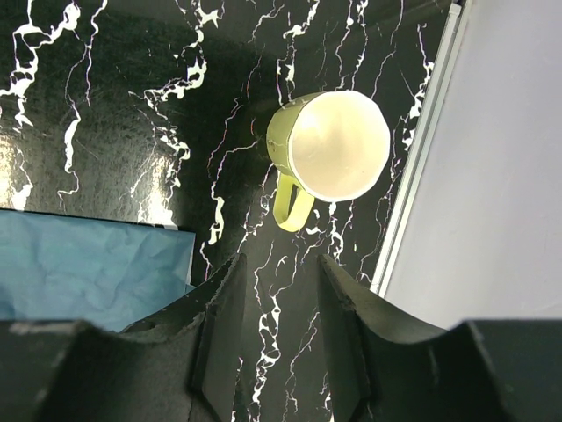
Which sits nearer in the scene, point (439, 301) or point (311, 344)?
point (439, 301)

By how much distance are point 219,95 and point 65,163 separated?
15.5cm

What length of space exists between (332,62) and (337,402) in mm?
331

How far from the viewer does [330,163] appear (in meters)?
0.326

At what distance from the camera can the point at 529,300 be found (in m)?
0.312

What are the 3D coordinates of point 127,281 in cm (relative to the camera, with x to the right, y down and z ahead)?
(-16.1, 6.9, 35.2)

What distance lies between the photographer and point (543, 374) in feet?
0.100

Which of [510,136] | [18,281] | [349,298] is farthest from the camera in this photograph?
[510,136]

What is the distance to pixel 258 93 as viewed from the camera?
33.9cm

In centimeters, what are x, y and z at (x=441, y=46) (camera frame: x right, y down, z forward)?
(17.5, -18.8, 38.0)

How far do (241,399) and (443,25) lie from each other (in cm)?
50.4

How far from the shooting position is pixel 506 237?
343mm

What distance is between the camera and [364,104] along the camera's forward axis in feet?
0.833

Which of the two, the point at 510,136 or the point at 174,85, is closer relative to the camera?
the point at 174,85

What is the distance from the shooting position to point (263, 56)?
1.086ft

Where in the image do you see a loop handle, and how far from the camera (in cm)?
[301, 209], 27.9 cm

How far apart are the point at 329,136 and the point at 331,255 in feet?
0.482

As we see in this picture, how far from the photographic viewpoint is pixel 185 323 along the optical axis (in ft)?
0.251
